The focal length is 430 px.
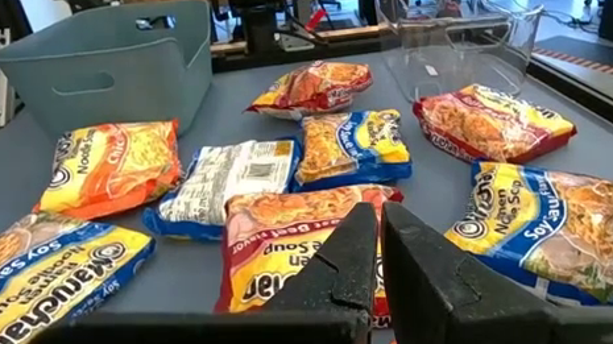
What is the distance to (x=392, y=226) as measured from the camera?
0.089 metres

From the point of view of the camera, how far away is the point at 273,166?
0.354 m

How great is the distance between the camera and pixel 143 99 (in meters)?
0.469

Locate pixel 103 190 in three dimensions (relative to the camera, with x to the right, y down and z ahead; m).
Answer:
(-0.167, 0.015, 0.370)

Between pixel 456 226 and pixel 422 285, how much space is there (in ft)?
0.725

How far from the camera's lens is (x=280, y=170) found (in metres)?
0.349

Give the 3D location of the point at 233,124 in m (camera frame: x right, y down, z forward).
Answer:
(-0.084, -0.057, 0.515)

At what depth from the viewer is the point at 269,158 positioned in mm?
363

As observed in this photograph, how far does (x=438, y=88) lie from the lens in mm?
508

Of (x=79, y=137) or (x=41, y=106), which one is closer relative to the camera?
(x=79, y=137)

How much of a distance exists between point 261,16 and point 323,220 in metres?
0.514

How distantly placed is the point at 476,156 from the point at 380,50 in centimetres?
38.3

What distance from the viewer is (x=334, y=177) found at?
353 mm

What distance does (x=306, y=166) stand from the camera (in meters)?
0.359

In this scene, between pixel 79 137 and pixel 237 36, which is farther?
pixel 237 36

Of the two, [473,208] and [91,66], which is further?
[91,66]

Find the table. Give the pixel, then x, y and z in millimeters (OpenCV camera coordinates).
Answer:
(446,190), at (111, 15, 333)

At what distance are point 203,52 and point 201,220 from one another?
34.3 cm
